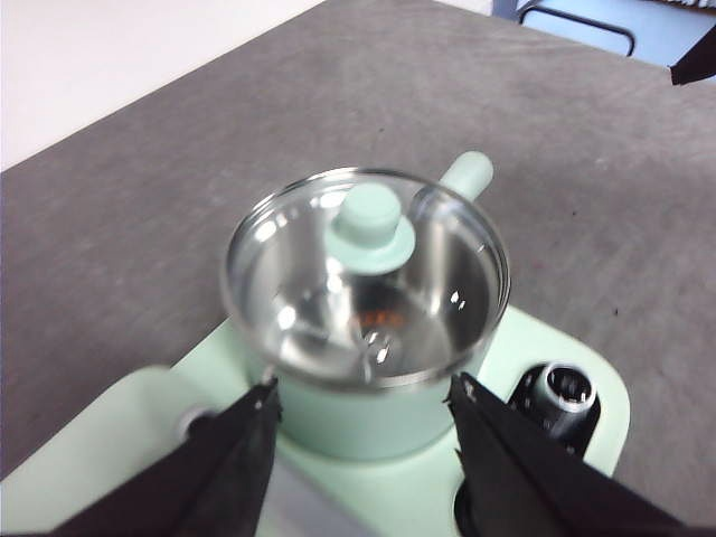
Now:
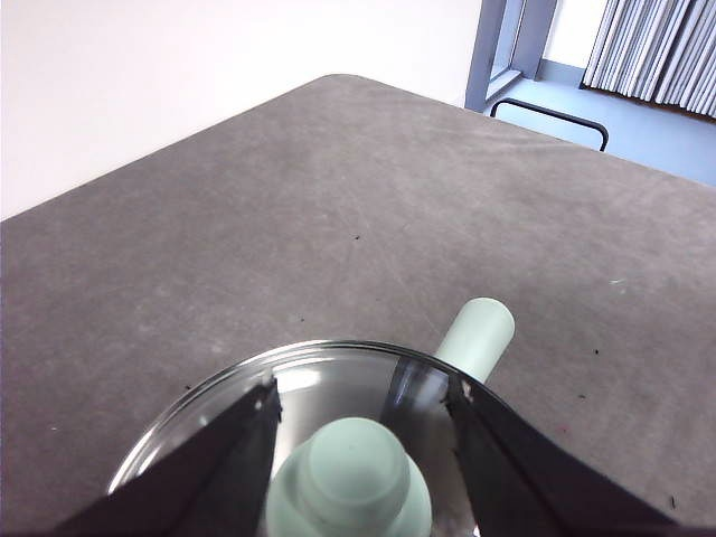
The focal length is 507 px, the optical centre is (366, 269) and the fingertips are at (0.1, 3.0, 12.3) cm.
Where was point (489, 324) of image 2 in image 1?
[474, 170]
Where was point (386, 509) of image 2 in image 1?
[389, 227]
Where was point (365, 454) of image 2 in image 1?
[379, 198]
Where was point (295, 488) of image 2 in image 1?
[339, 224]
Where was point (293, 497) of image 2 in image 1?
[338, 230]
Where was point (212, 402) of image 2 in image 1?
[285, 203]
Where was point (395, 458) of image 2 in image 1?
[395, 203]
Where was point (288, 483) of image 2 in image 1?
[335, 224]
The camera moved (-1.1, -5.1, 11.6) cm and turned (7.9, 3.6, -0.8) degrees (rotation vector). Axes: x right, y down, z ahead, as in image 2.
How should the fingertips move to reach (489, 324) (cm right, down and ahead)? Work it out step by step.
In image 1: (474, 170)
Lens distortion: small
With the camera's turn undone = (474, 170) rotated by (-7.9, -3.6, 0.8) degrees = (440, 243)
Parallax in y = 243 − 324 = -81 px
Pixels from centre = 243 − 269 = -26 px
Depth = (focal length × move down − pixels from centre × move ahead) / parallax = (507 × (-5.1) − (-26) × 11.6) / (-81) = (-2585.7 − (-301.6)) / (-81) = -2284.1 / (-81) = 28.2 cm
Right of the camera = (x − centre x) × depth / focal length = (489 − 366) × 28.2 / 507 = 6.8 cm
Down from the camera = (y − centre y) × depth / focal length = (324 − 269) × 28.2 / 507 = 3.1 cm
Offset = (right, down, depth) − fingertips = (6.8, 3.1, 28.2) − (0.1, 3.0, 12.3) = (6.7, 0.1, 15.9) cm
Between the fingers? no
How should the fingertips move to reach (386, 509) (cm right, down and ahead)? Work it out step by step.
In image 1: (389, 227)
Lens distortion: small
With the camera's turn undone = (389, 227) rotated by (-7.9, -3.6, 0.8) degrees = (357, 297)
Parallax in y = 297 − 509 = -212 px
Pixels from centre = 297 − 269 = 28 px
Depth = (focal length × move down − pixels from centre × move ahead) / parallax = (507 × (-5.1) − 28 × 11.6) / (-212) = (-2585.7 − 324.8) / (-212) = -2910.5 / (-212) = 13.7 cm
Right of the camera = (x − centre x) × depth / focal length = (386 − 366) × 13.7 / 507 = 0.5 cm
Down from the camera = (y − centre y) × depth / focal length = (509 − 269) × 13.7 / 507 = 6.5 cm
Offset = (right, down, depth) − fingertips = (0.5, 6.5, 13.7) − (0.1, 3.0, 12.3) = (0.4, 3.5, 1.4) cm
Between the fingers? no
